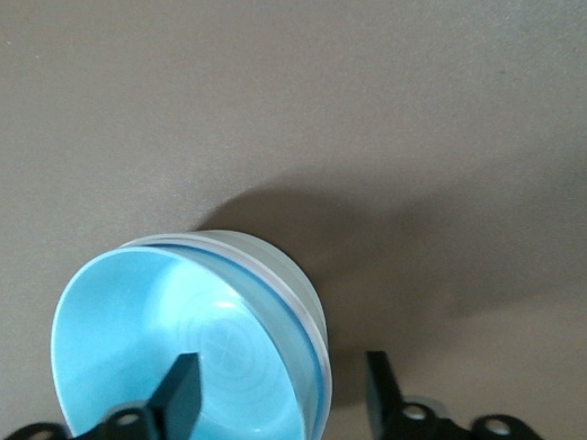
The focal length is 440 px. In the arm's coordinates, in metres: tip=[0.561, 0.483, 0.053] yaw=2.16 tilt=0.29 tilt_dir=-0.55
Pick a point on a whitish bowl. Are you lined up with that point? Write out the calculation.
Whitish bowl: pixel (295, 280)
Spot straight below the gripper: (313, 316)
Gap right in the picture ≈ -0.004 m
Gap up in the picture ≈ 0.024 m
Picture right, in the arm's axes = (cos(yaw), sin(yaw)) = (cos(2.16), sin(2.16)) = (-0.556, 0.831)
Picture up, in the arm's axes = (-sin(yaw), cos(yaw)) = (-0.831, -0.556)
Move = gap right * picture right + gap up * picture up = -0.004 * (-0.556, 0.831) + 0.024 * (-0.831, -0.556) = (-0.018, -0.017) m
Target = tip + move = (0.561, 0.483) + (-0.018, -0.017) = (0.543, 0.466) m
Length of the move = sqrt((-0.018)^2 + (-0.017)^2) = 0.025 m
Lined up (within 0.02 m)? 0.025 >= 0.02, so no
